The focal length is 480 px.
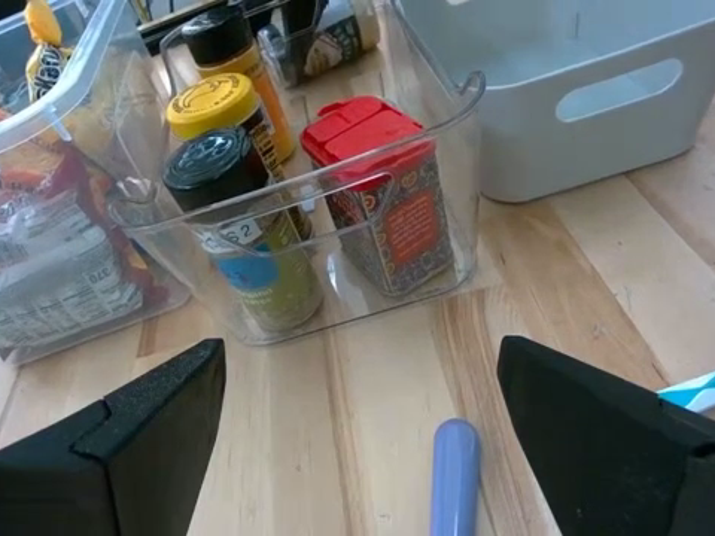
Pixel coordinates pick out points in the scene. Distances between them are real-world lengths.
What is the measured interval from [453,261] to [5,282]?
0.822ft

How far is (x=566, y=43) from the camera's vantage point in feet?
1.300

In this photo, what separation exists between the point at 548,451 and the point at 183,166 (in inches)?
7.33

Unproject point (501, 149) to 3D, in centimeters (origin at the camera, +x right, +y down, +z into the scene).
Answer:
(7.5, -6.3, 26.2)

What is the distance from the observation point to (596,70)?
0.232 meters

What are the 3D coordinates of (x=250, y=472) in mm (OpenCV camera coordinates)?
(-52, 99, 227)

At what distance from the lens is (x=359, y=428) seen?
22.9 cm

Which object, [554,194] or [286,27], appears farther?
[286,27]

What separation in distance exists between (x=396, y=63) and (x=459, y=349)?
288 mm

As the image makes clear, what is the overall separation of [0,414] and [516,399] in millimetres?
330

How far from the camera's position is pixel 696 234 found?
9.95 inches

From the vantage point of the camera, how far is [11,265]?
25.0cm

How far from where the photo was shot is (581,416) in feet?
0.261

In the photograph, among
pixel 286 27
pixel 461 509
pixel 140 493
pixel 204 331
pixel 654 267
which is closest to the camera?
pixel 140 493

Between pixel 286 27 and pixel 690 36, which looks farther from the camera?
pixel 286 27

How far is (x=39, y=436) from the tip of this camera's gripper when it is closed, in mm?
66

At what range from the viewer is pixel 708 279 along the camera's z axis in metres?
0.236

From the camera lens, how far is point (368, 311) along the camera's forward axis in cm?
26.9

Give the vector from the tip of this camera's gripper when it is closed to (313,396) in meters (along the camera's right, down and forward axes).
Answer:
(-0.024, 0.046, 0.136)

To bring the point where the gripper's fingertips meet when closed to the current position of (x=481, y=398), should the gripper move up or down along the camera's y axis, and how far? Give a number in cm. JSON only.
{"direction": "down", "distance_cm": 3.9}

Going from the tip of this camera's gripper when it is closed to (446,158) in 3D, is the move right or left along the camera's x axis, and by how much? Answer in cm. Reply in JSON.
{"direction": "right", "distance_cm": 3.6}

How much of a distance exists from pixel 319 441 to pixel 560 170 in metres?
0.195

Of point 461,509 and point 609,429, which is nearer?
point 609,429

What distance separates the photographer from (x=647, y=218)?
0.876ft

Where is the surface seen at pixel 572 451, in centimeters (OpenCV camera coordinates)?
(3.6, 3.1, 8.3)

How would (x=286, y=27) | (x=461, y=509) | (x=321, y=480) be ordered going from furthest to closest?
(x=286, y=27)
(x=321, y=480)
(x=461, y=509)

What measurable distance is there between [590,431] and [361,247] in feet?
0.532
